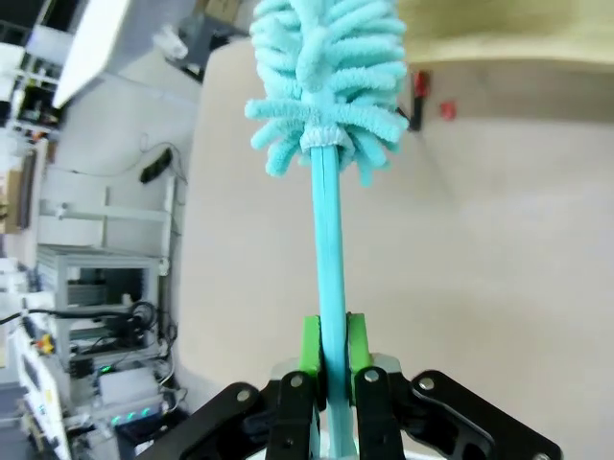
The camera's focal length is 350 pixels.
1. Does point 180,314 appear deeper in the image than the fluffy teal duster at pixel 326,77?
yep
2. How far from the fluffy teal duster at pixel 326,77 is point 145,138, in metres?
Point 145,138 and the fluffy teal duster at pixel 326,77 sit about 2.538 metres from each other.
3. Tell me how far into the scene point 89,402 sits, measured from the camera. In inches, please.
The z-distance from the camera to point 89,402 is 62.6 inches.
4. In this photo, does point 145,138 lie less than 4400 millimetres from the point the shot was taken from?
yep
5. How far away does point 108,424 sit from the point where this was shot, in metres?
The distance from the camera to point 108,424 is 1.634 metres.
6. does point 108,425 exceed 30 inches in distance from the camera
yep
